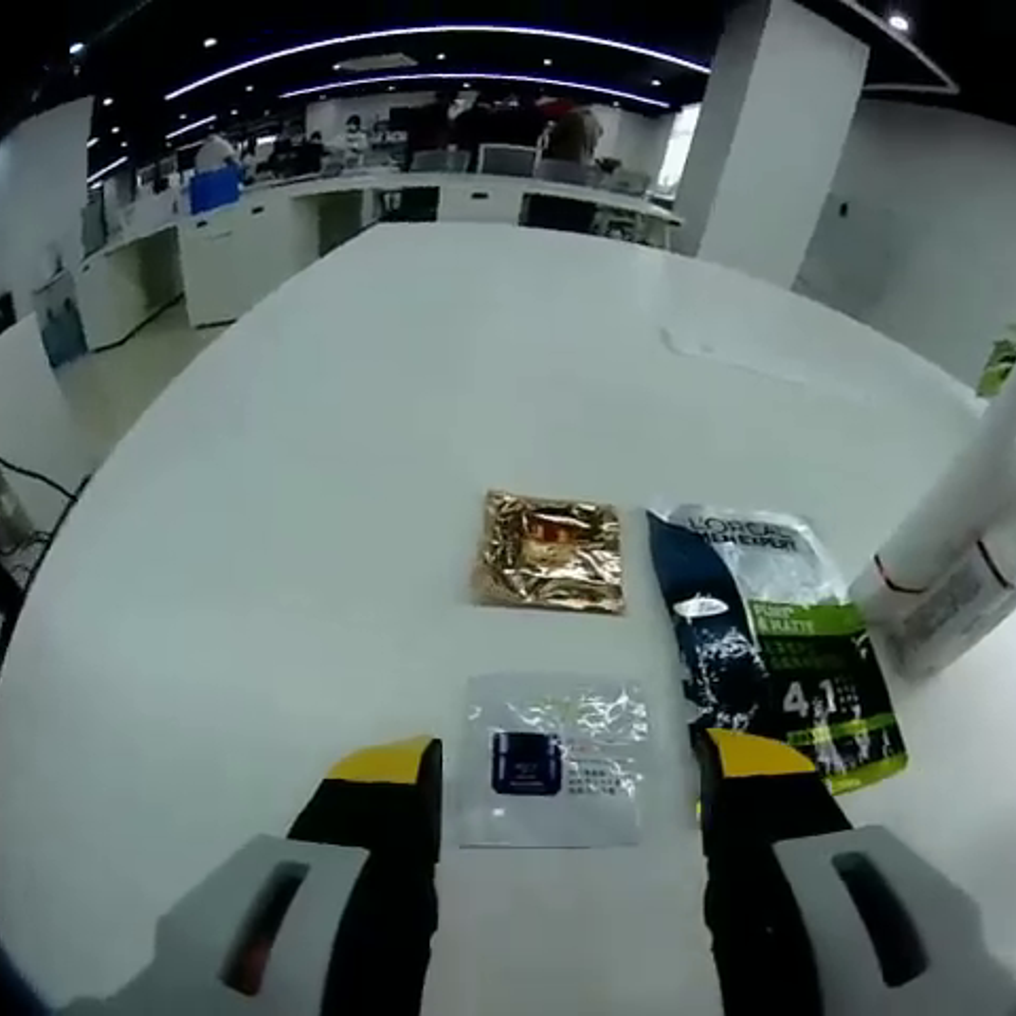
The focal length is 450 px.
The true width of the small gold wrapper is 6 centimeters.
